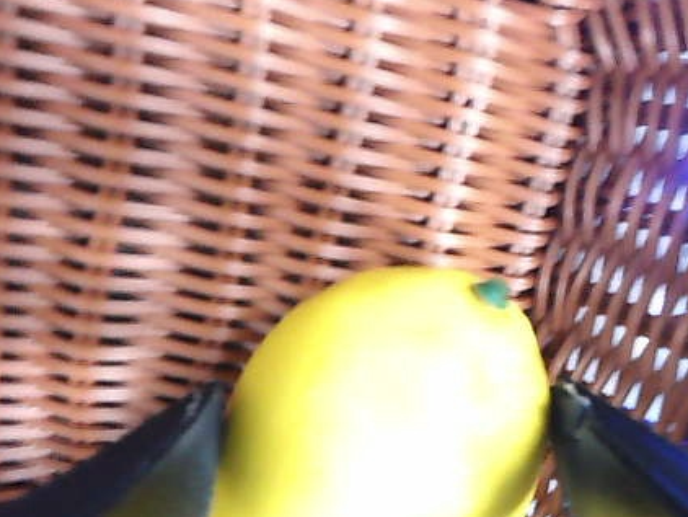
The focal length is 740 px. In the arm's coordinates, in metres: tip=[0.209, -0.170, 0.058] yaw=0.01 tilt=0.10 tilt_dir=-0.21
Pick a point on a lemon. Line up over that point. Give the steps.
Lemon: pixel (377, 450)
Spot straight below the gripper: (393, 431)
Offset right in the picture ≈ -0.003 m
Offset up in the picture ≈ 0.004 m
Picture right, in the arm's axes = (cos(yaw), sin(yaw)) = (cos(0.01), sin(0.01)) = (1.000, 0.010)
Picture up, in the arm's axes = (-sin(yaw), cos(yaw)) = (-0.010, 1.000)
Move = offset right * picture right + offset up * picture up = -0.003 * (1.000, 0.010) + 0.004 * (-0.010, 1.000) = (-0.003, 0.004) m
New position = tip + move = (0.209, -0.170) + (-0.003, 0.004) = (0.206, -0.166) m
Length of the move = sqrt((-0.003)^2 + 0.004^2) = 0.005 m
Lined up before moving (within 0.02 m)? 0.005 < 0.02, so yes
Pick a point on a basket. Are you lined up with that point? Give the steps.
Basket: pixel (100, 141)
Spot straight below the gripper: (393, 431)
Offset right in the picture ≈ -0.051 m
Offset up in the picture ≈ 0.043 m
Picture right, in the arm's axes = (cos(yaw), sin(yaw)) = (cos(0.01), sin(0.01)) = (1.000, 0.010)
Picture up, in the arm's axes = (-sin(yaw), cos(yaw)) = (-0.010, 1.000)
Move = offset right * picture right + offset up * picture up = -0.051 * (1.000, 0.010) + 0.043 * (-0.010, 1.000) = (-0.051, 0.042) m
New position = tip + move = (0.209, -0.170) + (-0.051, 0.042) = (0.158, -0.128) m
Length of the move = sqrt((-0.051)^2 + 0.042^2) = 0.066 m
Lined up (within 0.02 m)? 0.066 >= 0.02, so no
